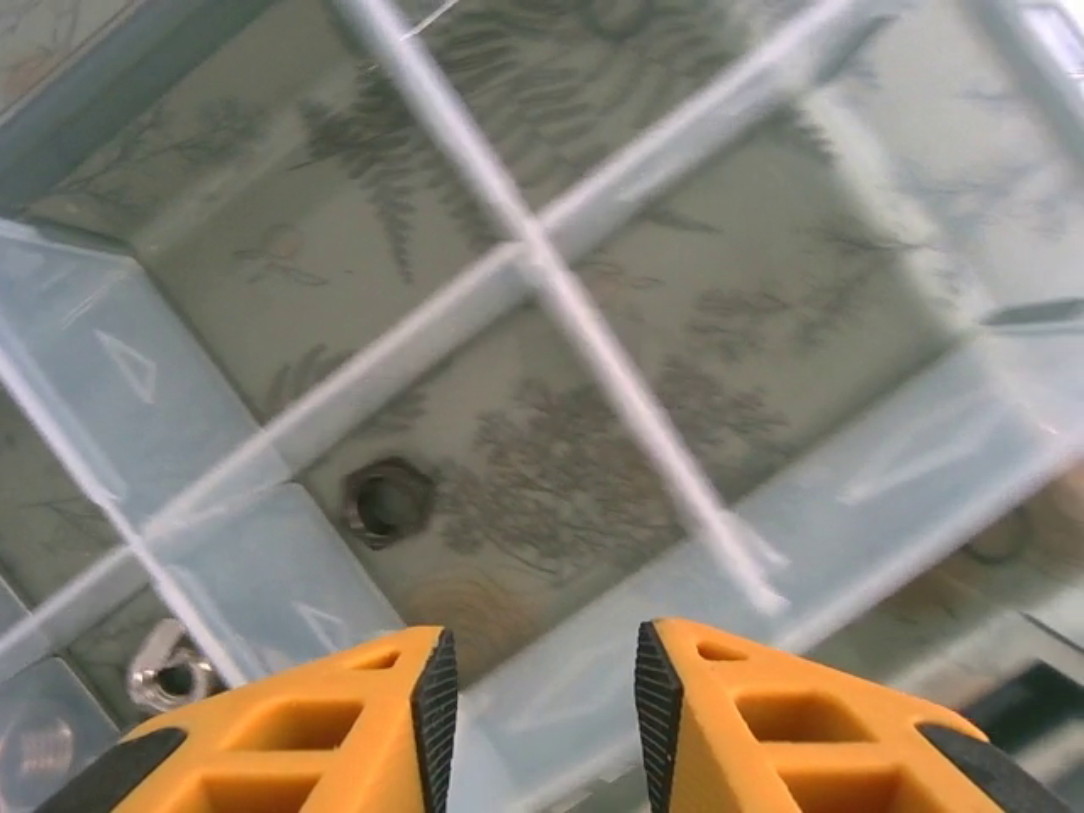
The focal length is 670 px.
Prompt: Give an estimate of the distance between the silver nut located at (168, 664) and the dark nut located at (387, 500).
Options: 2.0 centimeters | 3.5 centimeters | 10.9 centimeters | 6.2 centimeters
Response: 6.2 centimeters

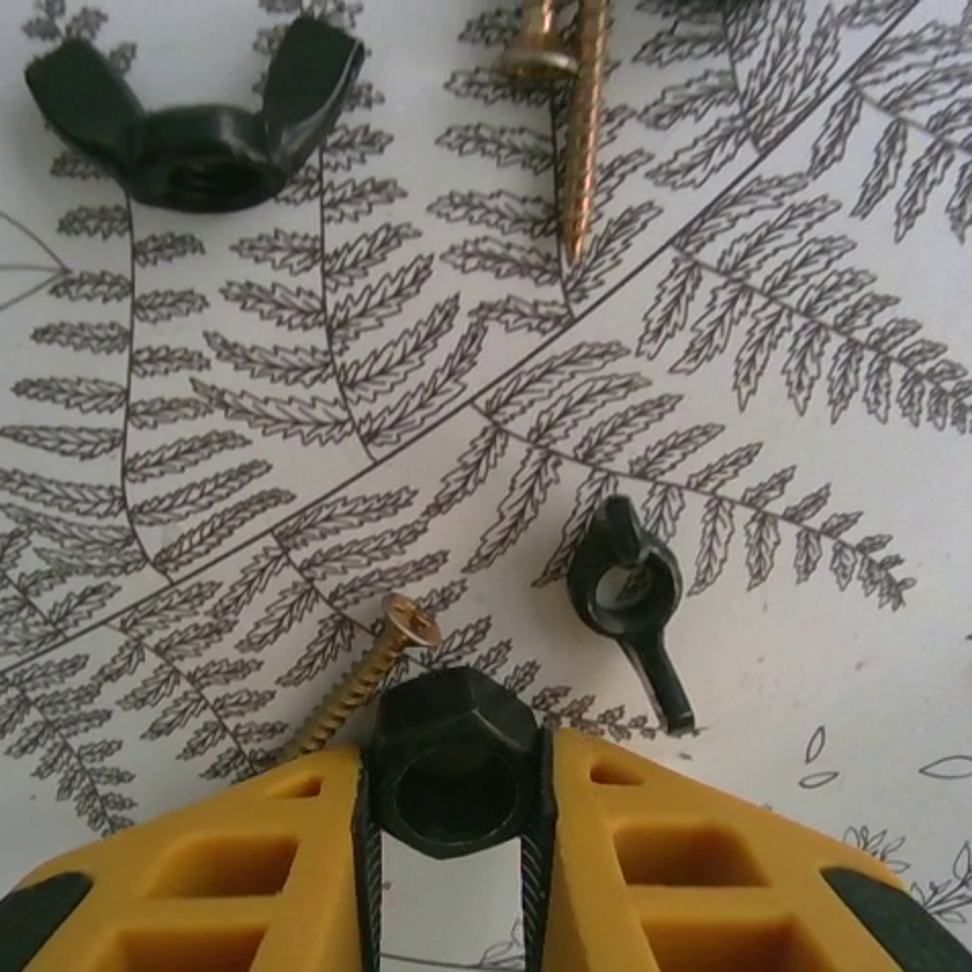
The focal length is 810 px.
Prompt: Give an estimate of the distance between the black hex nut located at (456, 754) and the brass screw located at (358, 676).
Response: 1.4 centimeters

